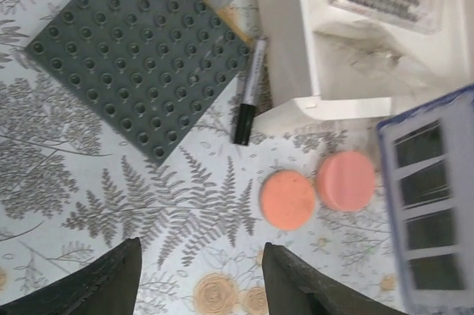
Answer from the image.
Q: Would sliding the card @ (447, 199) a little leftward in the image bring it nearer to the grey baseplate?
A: yes
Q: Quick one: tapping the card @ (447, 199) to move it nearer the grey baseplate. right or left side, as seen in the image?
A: right
